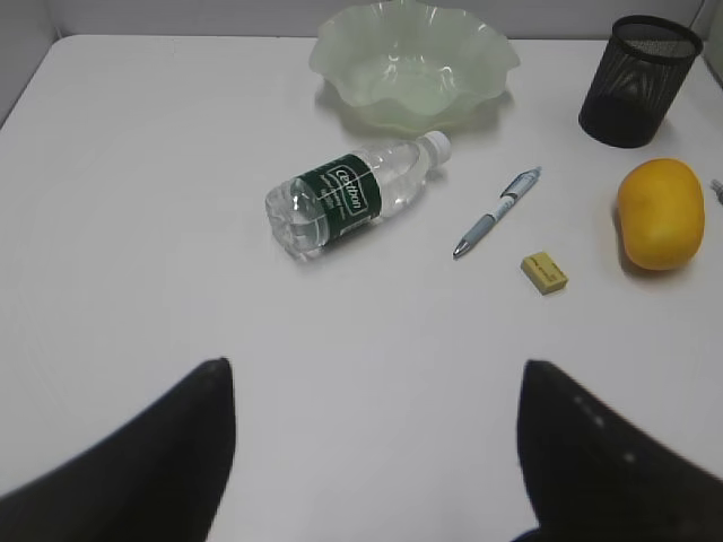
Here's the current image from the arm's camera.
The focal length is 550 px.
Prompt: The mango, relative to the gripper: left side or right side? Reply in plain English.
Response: The mango? right.

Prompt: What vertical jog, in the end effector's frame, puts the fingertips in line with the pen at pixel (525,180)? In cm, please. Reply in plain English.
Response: The gripper should go 4.8 centimetres down.

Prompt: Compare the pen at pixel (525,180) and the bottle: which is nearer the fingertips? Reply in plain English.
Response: That's the bottle.

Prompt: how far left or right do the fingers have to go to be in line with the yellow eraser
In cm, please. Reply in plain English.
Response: For the yellow eraser: 13.7 centimetres right.

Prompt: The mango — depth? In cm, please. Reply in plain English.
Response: Depth: 43.8 centimetres.

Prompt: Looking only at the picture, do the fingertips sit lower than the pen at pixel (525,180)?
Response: Yes.

